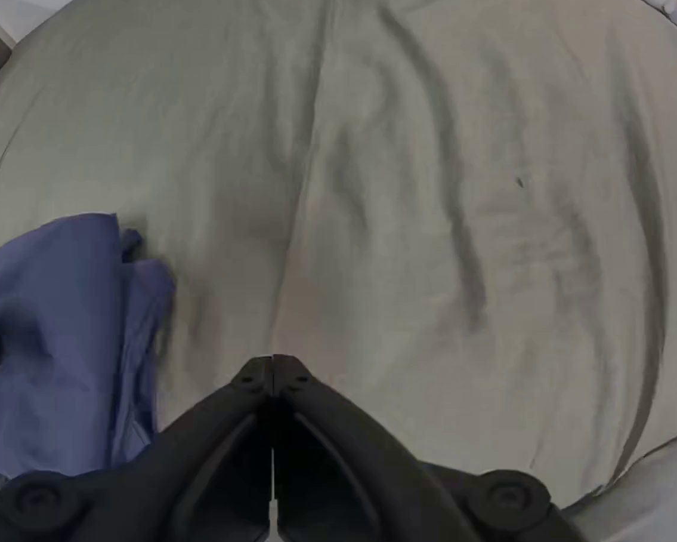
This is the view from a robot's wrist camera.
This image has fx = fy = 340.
range to pixel [494, 146]: 0.19 m
pixel [308, 259] vs pixel [286, 393] nearer: pixel [286, 393]
relative depth pixel [364, 9] wrt pixel [526, 376]: 0.10 m
pixel [124, 227] z-depth: 0.22 m
pixel [286, 393] to pixel [364, 9] dist: 0.32 m
pixel [349, 162] distance to camera: 0.20 m
